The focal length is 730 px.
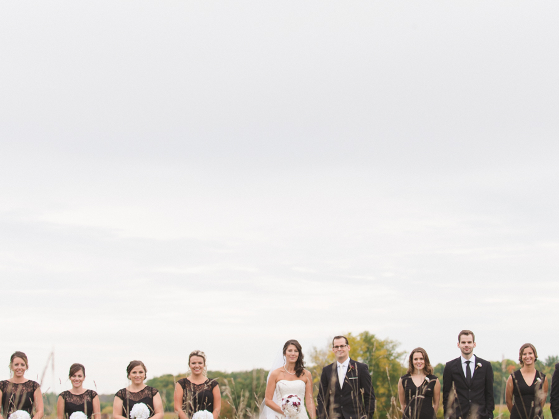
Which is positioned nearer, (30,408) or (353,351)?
(30,408)

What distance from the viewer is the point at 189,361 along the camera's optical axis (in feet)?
28.7

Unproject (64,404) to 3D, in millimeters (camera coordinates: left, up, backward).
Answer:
(2564, -2342, -8750)

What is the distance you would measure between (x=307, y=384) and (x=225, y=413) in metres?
1.51

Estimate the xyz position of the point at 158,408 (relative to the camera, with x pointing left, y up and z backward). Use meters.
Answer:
(1.48, -2.44, -8.92)

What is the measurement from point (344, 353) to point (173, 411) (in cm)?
239

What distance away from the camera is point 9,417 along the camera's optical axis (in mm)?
8399

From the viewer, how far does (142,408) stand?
28.3ft

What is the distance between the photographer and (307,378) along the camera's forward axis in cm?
884

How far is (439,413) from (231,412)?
2875mm

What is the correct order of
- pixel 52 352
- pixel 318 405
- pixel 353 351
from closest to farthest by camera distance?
pixel 52 352 → pixel 318 405 → pixel 353 351

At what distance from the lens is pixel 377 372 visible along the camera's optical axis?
2860 cm

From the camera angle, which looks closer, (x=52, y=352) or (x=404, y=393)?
(x=52, y=352)

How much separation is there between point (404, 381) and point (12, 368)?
4.69 meters

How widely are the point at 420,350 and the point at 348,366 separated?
91 centimetres

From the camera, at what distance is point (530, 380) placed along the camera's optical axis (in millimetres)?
8971

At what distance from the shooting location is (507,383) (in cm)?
911

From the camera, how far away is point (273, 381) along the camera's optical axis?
29.4ft

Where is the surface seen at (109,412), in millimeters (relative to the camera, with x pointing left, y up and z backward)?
(2177, -2611, -9373)

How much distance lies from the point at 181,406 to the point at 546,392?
4604 millimetres

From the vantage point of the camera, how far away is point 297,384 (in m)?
8.79

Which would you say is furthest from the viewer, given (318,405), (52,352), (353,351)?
(353,351)
